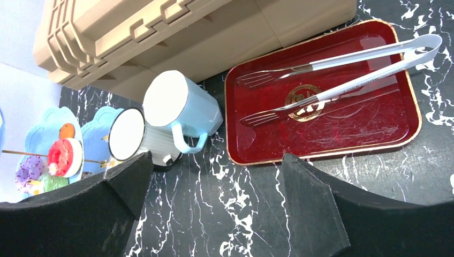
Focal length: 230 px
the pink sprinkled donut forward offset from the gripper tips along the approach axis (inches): 5.7
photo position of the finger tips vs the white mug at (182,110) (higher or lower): lower
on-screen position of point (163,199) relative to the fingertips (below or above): below
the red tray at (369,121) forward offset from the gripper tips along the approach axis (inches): 4.2
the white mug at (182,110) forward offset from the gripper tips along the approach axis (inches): 5.1
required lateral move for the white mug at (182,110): left
